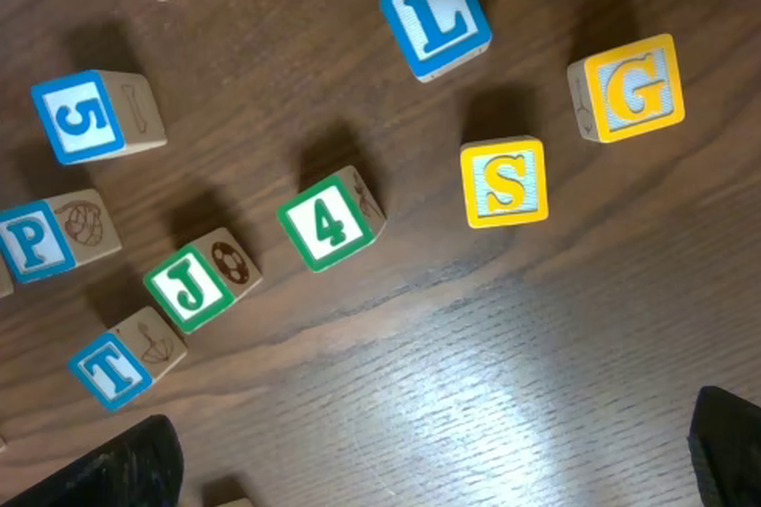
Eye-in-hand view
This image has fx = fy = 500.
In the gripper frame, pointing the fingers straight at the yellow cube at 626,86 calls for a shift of 2.8 in to the right and 2.2 in up.
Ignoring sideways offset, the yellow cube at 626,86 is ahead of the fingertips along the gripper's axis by 4.4 in.
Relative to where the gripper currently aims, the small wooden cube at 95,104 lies 4.9 in to the left and 1.9 in up.
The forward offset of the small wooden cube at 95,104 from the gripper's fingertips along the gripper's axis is 4.9 in.
